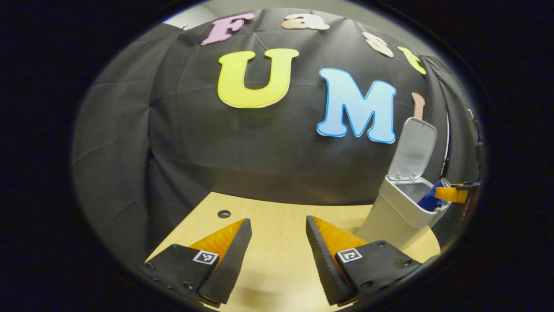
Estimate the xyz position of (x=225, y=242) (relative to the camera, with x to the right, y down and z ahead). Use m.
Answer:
(-0.042, 0.078, 0.090)

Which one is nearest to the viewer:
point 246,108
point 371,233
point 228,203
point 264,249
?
point 371,233

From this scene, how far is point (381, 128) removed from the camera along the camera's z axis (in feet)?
1.539

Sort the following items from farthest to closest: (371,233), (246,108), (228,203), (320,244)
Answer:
(228,203) → (246,108) → (371,233) → (320,244)

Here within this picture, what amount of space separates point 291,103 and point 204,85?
398 millimetres

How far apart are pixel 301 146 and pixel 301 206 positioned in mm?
356

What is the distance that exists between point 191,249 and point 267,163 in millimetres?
502

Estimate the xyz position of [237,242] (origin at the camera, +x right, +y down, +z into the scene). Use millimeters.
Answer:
(-32, 78, 92)

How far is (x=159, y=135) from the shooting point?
0.549 meters

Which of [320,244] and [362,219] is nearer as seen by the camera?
[320,244]

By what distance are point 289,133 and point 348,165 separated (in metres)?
0.297

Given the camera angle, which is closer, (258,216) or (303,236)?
(303,236)

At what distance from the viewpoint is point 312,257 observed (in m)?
0.365

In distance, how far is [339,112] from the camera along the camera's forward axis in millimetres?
474

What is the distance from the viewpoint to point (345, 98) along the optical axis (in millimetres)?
454

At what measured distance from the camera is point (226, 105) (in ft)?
1.630

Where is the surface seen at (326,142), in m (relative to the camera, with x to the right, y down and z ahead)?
(0.199, -0.073, 0.518)

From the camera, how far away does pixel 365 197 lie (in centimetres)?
59.0

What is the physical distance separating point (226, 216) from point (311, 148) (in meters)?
0.496

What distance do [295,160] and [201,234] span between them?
0.516 meters

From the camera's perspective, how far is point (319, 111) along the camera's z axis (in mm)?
484

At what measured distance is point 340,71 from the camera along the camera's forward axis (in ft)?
1.380
